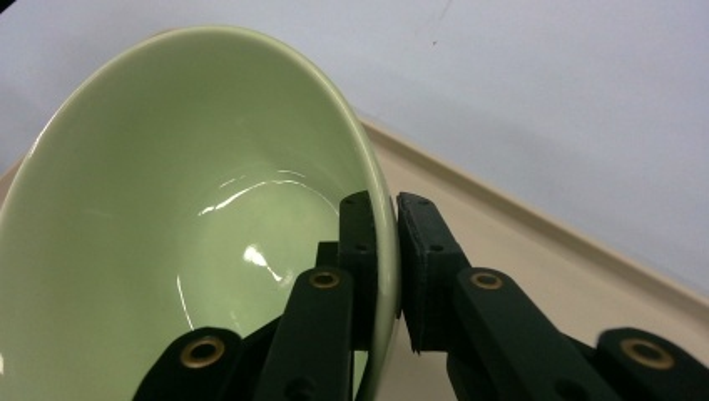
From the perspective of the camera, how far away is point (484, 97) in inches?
7.55

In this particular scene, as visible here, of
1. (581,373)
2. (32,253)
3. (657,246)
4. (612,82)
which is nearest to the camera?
(581,373)

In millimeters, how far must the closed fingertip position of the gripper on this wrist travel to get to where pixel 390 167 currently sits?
78

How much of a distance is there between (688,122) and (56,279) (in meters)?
0.265

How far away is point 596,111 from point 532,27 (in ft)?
0.205

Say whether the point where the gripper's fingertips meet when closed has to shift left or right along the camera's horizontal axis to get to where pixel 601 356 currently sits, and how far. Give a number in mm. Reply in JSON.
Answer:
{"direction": "right", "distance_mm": 29}

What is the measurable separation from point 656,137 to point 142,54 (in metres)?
0.211

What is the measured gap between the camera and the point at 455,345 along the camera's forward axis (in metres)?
0.071

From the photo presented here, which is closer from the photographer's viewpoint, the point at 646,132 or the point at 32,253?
the point at 32,253

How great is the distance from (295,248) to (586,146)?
0.469 ft

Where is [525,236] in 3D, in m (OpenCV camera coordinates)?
(0.076, 0.016, 0.159)

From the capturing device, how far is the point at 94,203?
0.139 m

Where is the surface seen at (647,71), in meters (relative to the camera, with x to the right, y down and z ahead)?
(0.145, -0.064, 0.178)

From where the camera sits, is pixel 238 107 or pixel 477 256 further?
pixel 477 256

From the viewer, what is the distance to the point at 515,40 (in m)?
0.202

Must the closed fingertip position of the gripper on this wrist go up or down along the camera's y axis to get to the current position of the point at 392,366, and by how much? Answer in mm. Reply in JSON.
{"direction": "down", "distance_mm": 63}

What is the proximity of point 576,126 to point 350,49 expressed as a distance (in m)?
0.134

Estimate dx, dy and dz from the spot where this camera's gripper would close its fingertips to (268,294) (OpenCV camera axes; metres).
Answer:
(-0.046, 0.034, 0.045)

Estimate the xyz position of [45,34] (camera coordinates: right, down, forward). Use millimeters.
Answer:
(-260, -140, 306)

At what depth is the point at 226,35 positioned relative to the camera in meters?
0.099

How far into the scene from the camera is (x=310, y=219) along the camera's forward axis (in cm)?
16.0

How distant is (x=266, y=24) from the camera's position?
0.251 m

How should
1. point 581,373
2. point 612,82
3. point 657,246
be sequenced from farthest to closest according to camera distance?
point 612,82 → point 657,246 → point 581,373

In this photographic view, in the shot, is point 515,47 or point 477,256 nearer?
point 477,256

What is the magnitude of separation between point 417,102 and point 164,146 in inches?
5.02

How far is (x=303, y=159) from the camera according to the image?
0.154 metres

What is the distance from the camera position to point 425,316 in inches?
2.91
